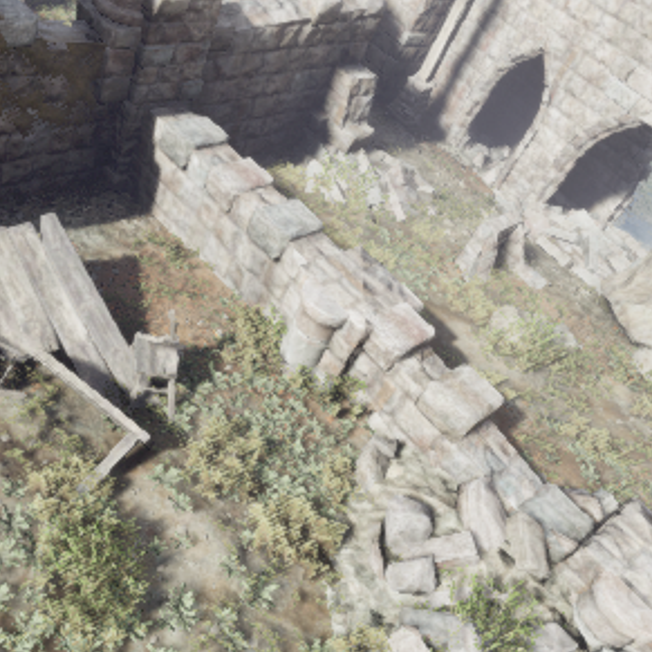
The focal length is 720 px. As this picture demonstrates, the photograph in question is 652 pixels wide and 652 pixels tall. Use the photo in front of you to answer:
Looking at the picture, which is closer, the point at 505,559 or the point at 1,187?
the point at 505,559

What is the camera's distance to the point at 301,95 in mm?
14592

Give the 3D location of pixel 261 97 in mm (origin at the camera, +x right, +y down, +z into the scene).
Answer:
(-1312, -4377, 13735)

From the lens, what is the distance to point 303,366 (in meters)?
9.87

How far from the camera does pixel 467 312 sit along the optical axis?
42.7 feet

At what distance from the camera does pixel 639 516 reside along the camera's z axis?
8.85 metres

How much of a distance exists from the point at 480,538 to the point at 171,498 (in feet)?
11.4

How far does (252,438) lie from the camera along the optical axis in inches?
346

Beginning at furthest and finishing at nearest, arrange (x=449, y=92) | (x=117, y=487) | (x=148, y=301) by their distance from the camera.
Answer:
(x=449, y=92) > (x=148, y=301) > (x=117, y=487)

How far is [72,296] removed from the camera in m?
8.87

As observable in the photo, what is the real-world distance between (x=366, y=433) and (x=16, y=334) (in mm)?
4756

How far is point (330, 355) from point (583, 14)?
11151mm

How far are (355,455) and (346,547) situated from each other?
65.5 inches

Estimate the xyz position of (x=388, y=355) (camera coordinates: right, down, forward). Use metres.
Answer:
(0.73, 0.37, 9.39)

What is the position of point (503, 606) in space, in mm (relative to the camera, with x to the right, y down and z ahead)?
(1744, 2878, 7795)

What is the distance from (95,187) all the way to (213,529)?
22.0 ft

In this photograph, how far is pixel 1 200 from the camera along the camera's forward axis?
10.8m

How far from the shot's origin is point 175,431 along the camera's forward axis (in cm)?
855

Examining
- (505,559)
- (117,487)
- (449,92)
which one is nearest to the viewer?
(117,487)

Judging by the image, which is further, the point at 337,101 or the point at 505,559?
the point at 337,101

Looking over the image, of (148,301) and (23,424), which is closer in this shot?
(23,424)

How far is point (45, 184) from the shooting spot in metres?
11.3

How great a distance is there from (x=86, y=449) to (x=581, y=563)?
5.55 metres
